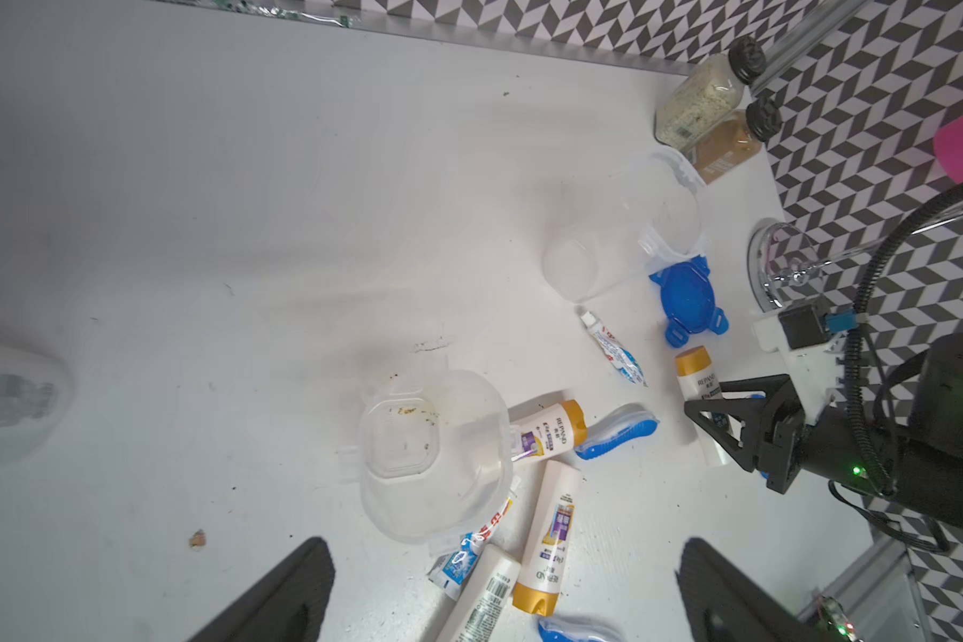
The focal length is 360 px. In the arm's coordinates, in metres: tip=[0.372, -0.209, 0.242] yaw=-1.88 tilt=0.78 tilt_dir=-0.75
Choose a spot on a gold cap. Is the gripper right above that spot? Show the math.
Gold cap: at (691, 362)
Where the gripper would land: (385, 468)
Error right in the picture ≈ 0.309 m
Error up in the picture ≈ 0.095 m
Picture right, in the arm's axes = (cos(yaw), sin(yaw)) = (cos(-1.88), sin(-1.88)) = (-0.304, -0.953)
Picture up, in the arm's axes = (-sin(yaw), cos(yaw)) = (0.953, -0.304)
Move = error right × picture right + error up × picture up = 0.309 × (-0.304, -0.953) + 0.095 × (0.953, -0.304) = (-0.003, -0.323) m
New position = tip + move = (0.372, -0.209) + (-0.003, -0.323) = (0.369, -0.532) m
Length of the move = √((-0.003)² + (-0.323)²) = 0.323 m
Lined up (within 0.02 m)? 0.323 ≥ 0.02, so no
